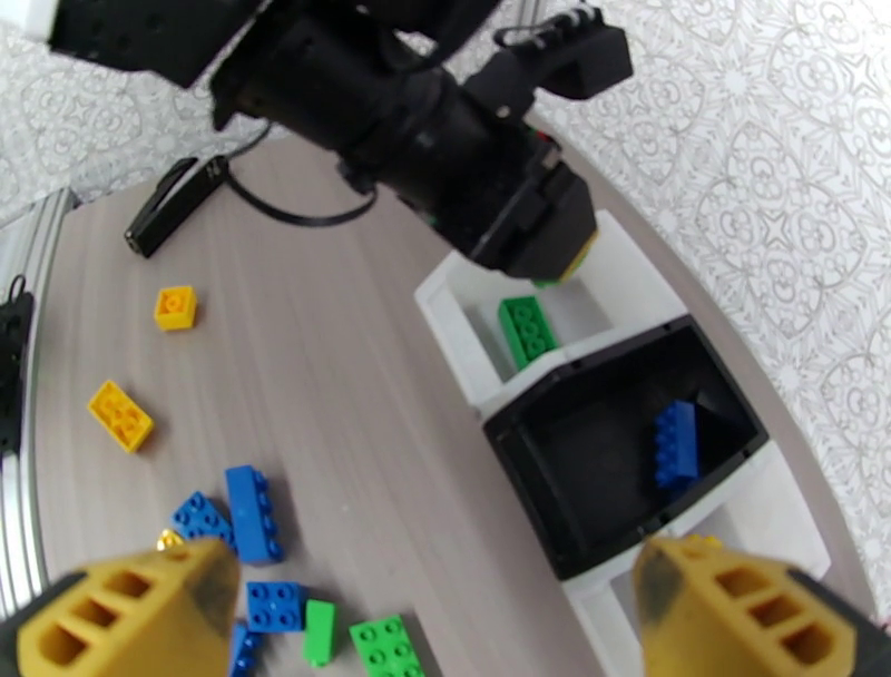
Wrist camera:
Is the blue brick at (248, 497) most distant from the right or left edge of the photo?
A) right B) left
A

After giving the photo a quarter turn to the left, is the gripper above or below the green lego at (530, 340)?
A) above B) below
B

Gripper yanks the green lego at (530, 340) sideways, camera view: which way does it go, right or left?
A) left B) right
A

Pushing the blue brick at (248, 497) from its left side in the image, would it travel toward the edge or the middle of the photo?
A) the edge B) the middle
B

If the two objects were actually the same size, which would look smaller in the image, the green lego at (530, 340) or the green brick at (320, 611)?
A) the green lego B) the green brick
A

